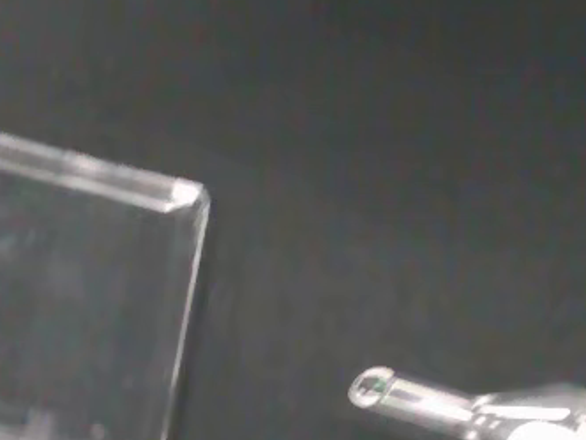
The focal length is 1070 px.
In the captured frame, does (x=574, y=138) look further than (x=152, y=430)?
Yes

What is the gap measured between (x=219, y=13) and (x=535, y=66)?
127 millimetres

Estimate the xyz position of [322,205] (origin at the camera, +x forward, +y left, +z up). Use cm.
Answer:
(36.3, -1.0, 0.5)

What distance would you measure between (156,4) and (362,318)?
13.8 centimetres

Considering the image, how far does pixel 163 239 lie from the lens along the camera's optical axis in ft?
1.101

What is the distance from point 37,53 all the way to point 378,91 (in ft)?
0.402

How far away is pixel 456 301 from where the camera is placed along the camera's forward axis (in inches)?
14.08

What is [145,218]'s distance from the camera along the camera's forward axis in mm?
338

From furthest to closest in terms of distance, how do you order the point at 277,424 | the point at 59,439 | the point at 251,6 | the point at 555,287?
1. the point at 251,6
2. the point at 555,287
3. the point at 277,424
4. the point at 59,439

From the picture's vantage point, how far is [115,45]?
1.227 feet

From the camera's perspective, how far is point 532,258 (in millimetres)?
376

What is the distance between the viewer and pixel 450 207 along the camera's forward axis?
378mm

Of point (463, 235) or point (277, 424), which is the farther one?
point (463, 235)

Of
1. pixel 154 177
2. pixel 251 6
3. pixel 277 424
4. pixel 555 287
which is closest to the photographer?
pixel 277 424

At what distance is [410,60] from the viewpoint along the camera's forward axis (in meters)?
0.411

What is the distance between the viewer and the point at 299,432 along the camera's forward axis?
31.6 cm

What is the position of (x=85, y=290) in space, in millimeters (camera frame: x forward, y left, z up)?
(318, 62, -21)

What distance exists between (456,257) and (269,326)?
0.245ft

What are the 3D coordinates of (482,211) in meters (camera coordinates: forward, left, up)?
(0.382, -0.066, 0.003)

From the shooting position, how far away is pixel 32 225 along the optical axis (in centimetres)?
32.4

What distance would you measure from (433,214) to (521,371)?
62mm

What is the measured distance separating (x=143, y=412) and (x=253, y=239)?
0.236 ft

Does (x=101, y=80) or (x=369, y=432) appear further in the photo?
(x=101, y=80)
